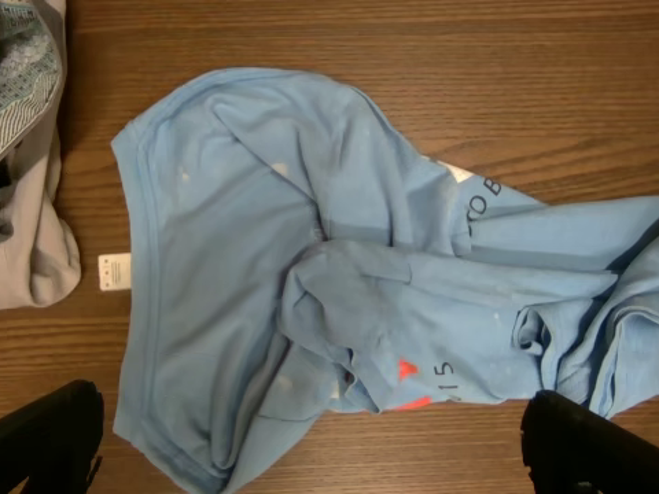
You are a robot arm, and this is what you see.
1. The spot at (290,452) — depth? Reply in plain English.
In this image, the depth of the spot at (290,452) is roughly 34 cm.
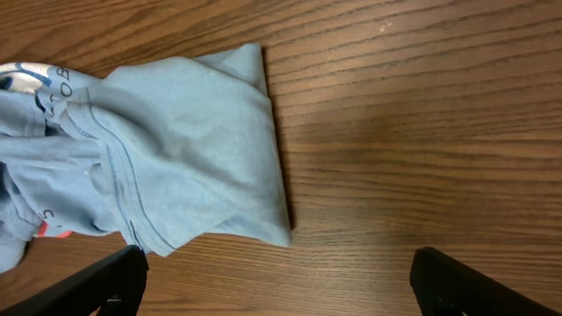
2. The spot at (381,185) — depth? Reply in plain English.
In this image, the depth of the spot at (381,185) is roughly 22 cm.
